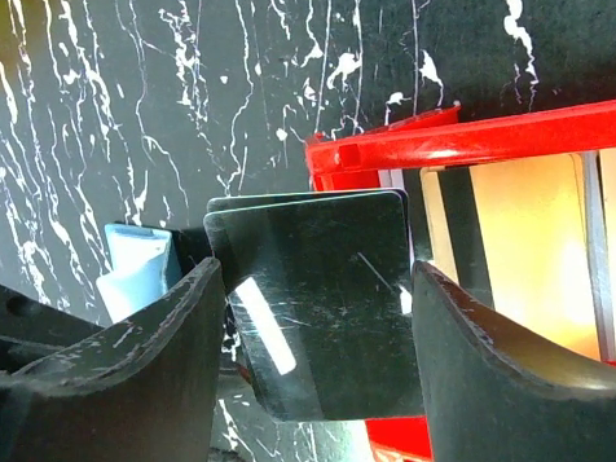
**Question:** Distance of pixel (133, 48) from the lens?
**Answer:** Approximately 323 mm

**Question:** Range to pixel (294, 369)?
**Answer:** Approximately 161 mm

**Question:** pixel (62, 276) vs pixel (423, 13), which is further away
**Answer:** Pixel (62, 276)

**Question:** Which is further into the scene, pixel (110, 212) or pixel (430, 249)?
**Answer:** Pixel (110, 212)

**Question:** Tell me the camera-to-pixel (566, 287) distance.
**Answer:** Approximately 180 mm

